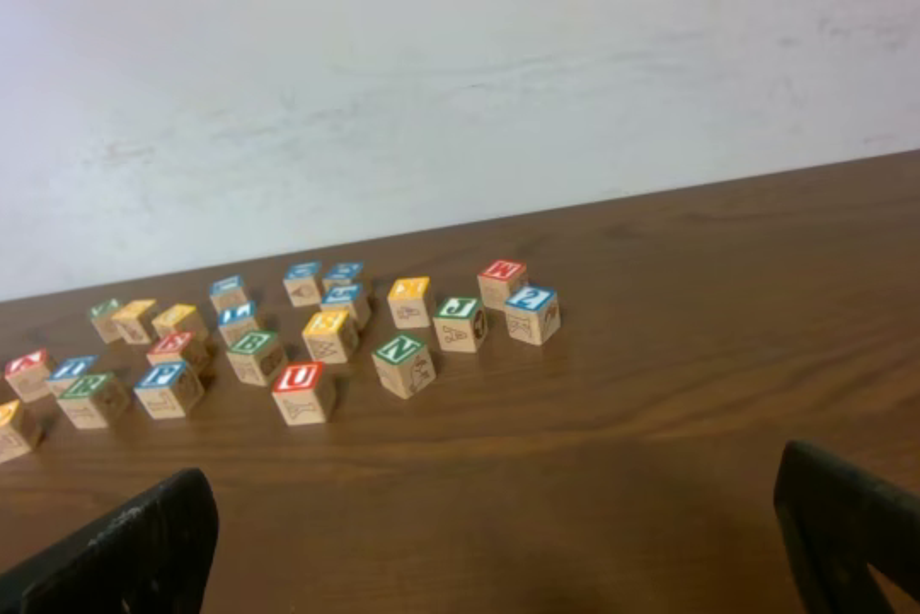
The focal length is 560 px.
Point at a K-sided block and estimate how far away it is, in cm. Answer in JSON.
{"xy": [305, 386], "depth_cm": 36.5}
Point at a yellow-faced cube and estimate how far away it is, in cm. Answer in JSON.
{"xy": [2, 435], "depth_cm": 39.5}
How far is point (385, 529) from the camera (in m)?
0.29
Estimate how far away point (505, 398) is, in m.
0.36
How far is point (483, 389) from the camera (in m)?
0.38
